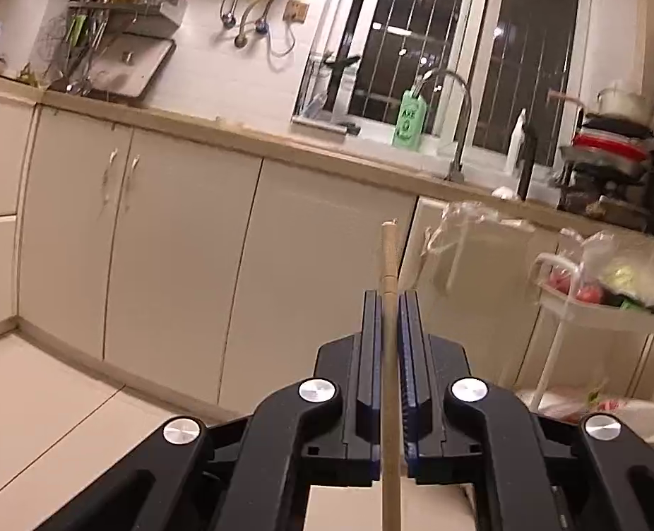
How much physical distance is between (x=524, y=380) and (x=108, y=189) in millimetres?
1240

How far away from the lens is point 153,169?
1.098m

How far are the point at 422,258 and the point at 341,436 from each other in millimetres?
978

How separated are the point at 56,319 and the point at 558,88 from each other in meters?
2.168

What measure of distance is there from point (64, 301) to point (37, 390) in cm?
30.3

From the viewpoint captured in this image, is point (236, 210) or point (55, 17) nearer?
point (236, 210)

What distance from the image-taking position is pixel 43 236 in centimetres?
117.7

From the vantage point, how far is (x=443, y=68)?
5.271 feet

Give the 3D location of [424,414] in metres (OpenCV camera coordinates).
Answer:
(0.019, 0.031, 0.083)

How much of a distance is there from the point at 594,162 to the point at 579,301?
64.3cm

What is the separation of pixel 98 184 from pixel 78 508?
49.79 inches

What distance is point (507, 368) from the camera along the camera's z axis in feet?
3.341

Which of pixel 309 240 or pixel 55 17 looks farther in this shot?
pixel 55 17

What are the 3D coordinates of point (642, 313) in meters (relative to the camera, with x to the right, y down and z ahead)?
(0.667, 0.133, 0.755)

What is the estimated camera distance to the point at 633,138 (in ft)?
3.844

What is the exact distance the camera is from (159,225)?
3.686 feet

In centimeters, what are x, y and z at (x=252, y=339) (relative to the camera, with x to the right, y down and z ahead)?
(-19.9, 20.0, 113.5)

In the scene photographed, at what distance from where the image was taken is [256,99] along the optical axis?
1.618 metres

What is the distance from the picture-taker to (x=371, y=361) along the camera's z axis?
99 mm

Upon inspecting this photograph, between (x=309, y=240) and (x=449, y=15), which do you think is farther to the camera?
(x=449, y=15)

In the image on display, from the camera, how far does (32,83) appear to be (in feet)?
4.673
